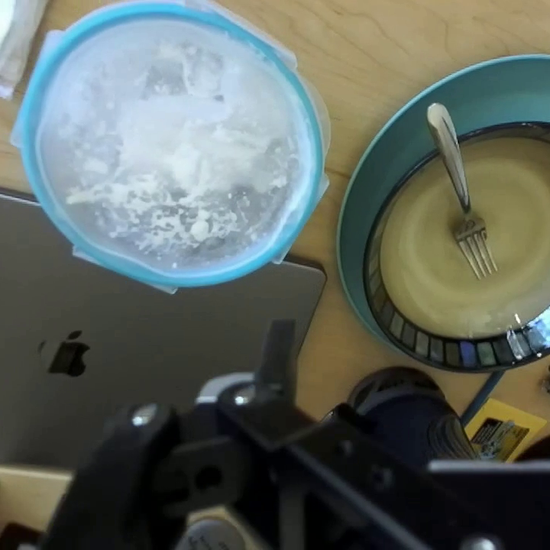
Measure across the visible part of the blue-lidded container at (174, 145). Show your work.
True size ≈ 15.9 cm
Opposite edges: (35, 195), (307, 89)
Size in the image = √((307 − 35)² + (195 − 89)²) = 292 px
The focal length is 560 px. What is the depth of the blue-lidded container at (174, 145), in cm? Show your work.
Distance = focal length × true size / size in the image = 560 × 15.9 / 292 = 30.5 cm
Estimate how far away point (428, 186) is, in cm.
41.4
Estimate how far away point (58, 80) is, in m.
0.278
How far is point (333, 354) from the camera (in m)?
0.500
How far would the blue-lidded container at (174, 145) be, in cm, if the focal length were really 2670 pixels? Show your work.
Distance = focal length × true size / size in the image = 2670 × 15.9 / 292 = 145.4 cm
